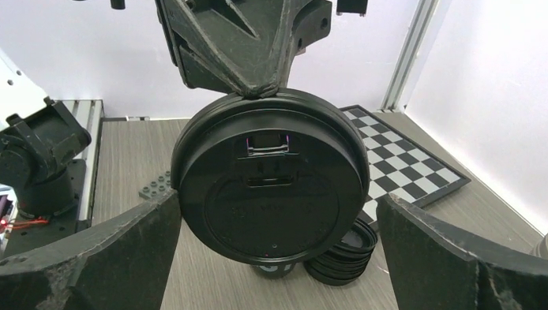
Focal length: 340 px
Looking through the camera, point x=99, y=309 is about 85mm away.
Point x=143, y=20 lies at roughly 655mm from the camera.
Out of point x=257, y=52 and point x=463, y=227, the one further from the camera is point x=463, y=227.
From point x=404, y=220 to point x=257, y=52 it is 90mm.
The distance from the camera to point x=525, y=162 comes out to 616mm.
Seen from the camera, point x=51, y=50 lies at a depth of 640mm.
The distance separating point x=525, y=162 and point x=51, y=50 is roughly 903mm.
